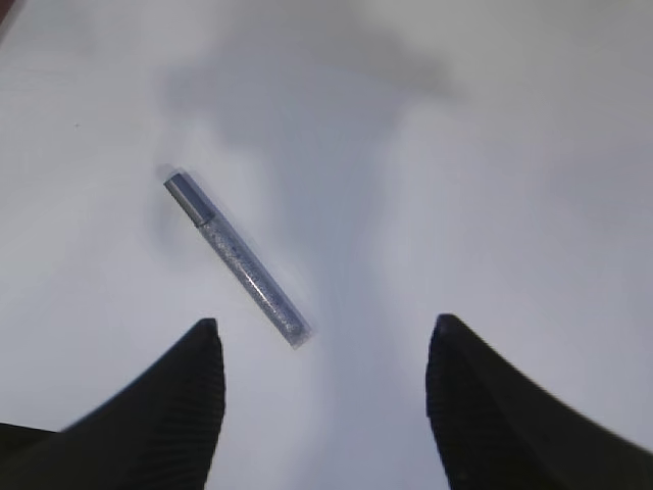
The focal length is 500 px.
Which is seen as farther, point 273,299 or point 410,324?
point 410,324

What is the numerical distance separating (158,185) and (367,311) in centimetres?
15.3

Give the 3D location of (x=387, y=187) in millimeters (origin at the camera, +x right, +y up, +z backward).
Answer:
(37, 25, -320)

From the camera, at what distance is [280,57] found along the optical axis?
300mm

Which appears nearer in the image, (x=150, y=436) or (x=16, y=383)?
(x=150, y=436)

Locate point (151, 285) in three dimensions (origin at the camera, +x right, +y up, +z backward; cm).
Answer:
(-10.8, -3.6, -30.7)

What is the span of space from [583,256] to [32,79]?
36.1cm

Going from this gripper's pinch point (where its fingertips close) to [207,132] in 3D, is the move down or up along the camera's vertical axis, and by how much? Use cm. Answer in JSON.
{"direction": "up", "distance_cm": 8.2}

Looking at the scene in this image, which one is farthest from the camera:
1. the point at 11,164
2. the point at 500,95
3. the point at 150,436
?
the point at 500,95

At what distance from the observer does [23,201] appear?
0.29m

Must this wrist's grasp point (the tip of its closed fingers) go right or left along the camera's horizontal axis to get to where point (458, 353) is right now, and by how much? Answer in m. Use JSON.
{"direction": "right", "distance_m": 0.026}

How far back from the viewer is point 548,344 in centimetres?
35.0

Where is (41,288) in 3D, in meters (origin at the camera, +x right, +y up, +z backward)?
(-0.170, -0.037, -0.298)

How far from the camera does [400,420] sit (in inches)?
13.47

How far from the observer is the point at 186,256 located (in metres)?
0.31

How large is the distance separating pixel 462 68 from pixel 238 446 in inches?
11.09

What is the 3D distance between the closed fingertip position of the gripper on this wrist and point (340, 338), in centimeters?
21.3

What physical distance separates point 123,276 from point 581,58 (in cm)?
31.9

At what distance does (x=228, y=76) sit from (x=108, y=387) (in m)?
0.20

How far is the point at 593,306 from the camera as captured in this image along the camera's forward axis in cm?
35.1

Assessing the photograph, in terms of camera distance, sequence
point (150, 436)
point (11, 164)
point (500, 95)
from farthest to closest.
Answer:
point (500, 95), point (11, 164), point (150, 436)

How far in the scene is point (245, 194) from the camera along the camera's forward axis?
30.8cm

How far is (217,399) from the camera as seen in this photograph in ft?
0.36

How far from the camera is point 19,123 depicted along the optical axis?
285mm

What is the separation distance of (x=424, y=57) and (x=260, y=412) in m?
0.25

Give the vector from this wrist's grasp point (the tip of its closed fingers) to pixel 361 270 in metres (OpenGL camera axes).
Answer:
(0.023, -0.003, -0.204)

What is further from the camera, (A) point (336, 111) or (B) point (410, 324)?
(B) point (410, 324)
